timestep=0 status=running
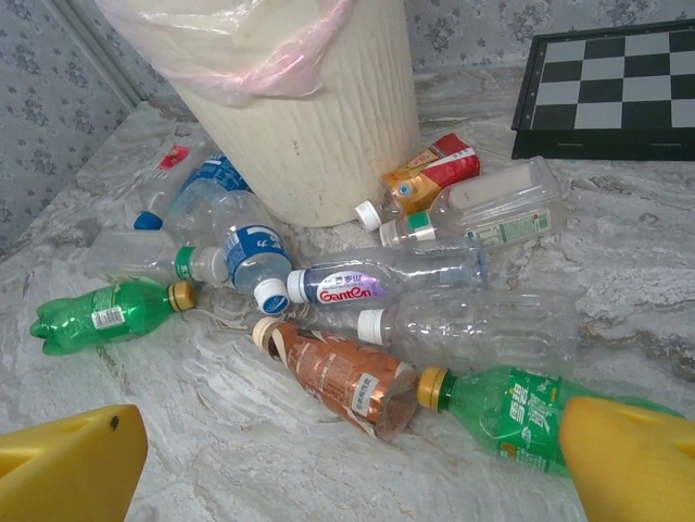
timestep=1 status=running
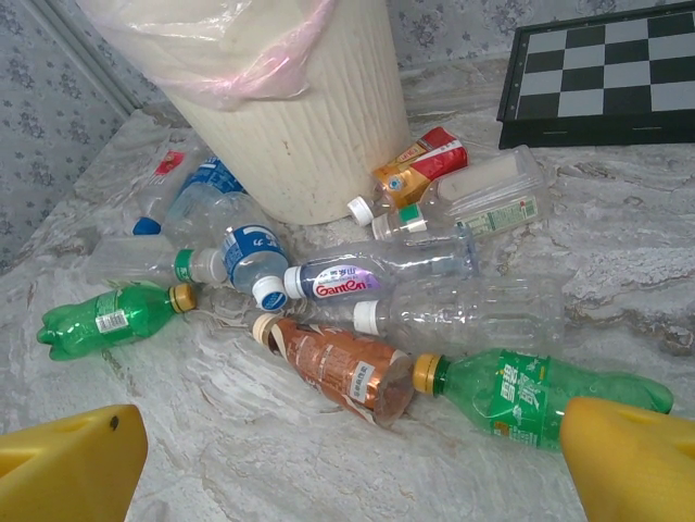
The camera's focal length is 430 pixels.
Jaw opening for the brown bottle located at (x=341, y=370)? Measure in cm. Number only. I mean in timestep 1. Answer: 5.1
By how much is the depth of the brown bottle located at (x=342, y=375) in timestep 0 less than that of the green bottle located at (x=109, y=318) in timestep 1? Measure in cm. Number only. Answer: 14.0
